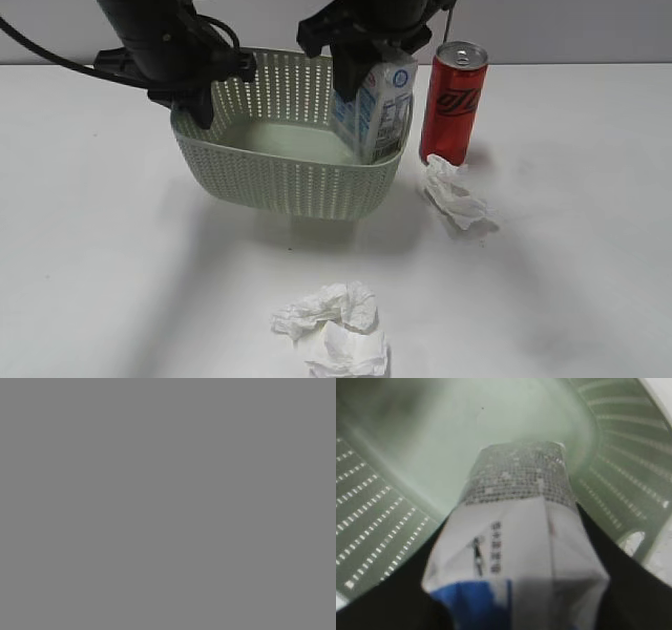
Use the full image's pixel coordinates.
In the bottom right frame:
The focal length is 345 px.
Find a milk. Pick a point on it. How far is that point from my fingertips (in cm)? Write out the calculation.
Where the fingertips would meet: pixel (518, 534), depth ≈ 12.1 cm
Milk: pixel (520, 538), depth ≈ 7.3 cm
Forward = object depth − fingertip depth = 7.3 − 12.1 = -4.8 cm
Right of the fingertips ≈ 0.1 cm
Down from the fingertips ≈ -0.9 cm
Straight-line distance = √(forward² + right² + down²) = √((-4.8)² + 0.1² + (-0.9)²) = 4.9 cm
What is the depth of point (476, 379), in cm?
27.3
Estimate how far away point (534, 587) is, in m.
0.064
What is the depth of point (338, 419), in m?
0.274
